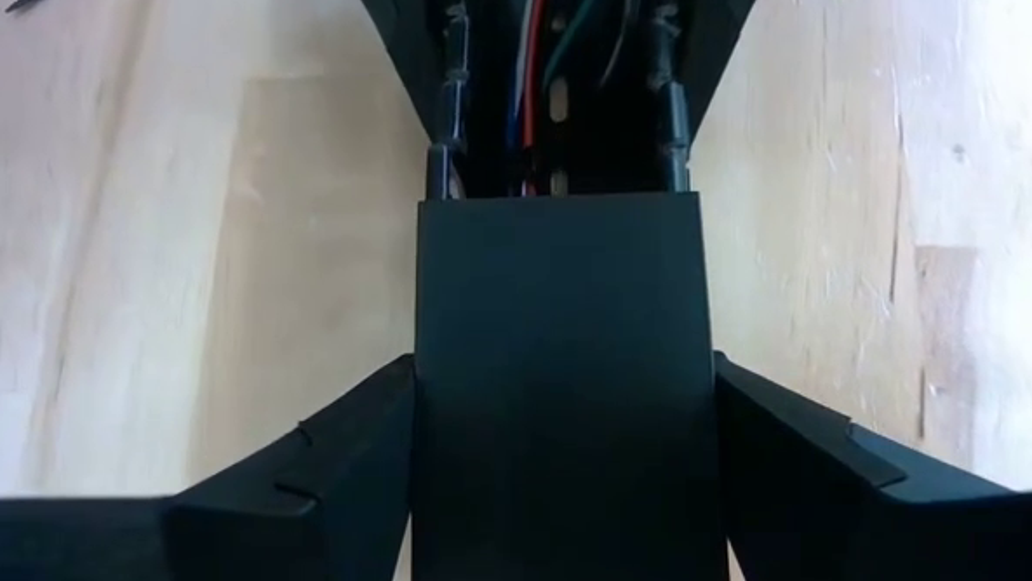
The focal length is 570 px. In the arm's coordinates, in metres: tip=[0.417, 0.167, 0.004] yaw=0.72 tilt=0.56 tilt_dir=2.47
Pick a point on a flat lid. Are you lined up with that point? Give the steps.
Flat lid: at (564, 409)
Spot straight below the gripper: (578, 387)
Offset right in the picture ≈ -0.002 m
Offset up in the picture ≈ -0.004 m
Picture right, in the arm's axes = (cos(yaw), sin(yaw)) = (cos(0.72), sin(0.72)) = (0.752, 0.659)
Picture up, in the arm's axes = (-sin(yaw), cos(yaw)) = (-0.659, 0.752)
Move = offset right · picture right + offset up · picture up = -0.002 · (0.752, 0.659) + (-0.004) · (-0.659, 0.752) = (0.001, -0.004) m
Target = tip + move = (0.417, 0.167) + (0.001, -0.004) = (0.418, 0.163) m
Distance to move = √(0.001² + (-0.004)²) = 0.004 m
Lined up (within 0.02 m)? 0.004 < 0.02, so yes
